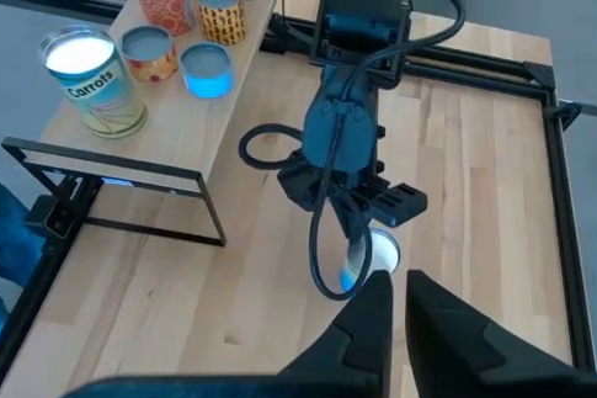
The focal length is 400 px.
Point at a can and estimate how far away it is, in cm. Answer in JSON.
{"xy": [78, 51], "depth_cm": 39.1}
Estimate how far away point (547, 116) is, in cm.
75.6
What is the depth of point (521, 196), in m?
0.68
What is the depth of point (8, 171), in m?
1.48
